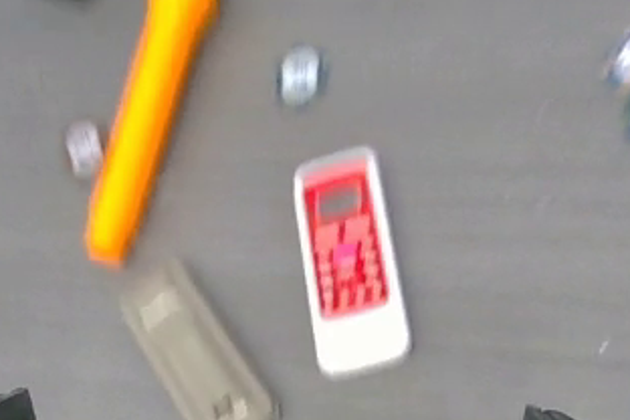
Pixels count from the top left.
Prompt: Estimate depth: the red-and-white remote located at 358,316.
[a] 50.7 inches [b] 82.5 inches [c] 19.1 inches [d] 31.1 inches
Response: c

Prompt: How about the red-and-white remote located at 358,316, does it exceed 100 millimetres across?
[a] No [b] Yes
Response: a

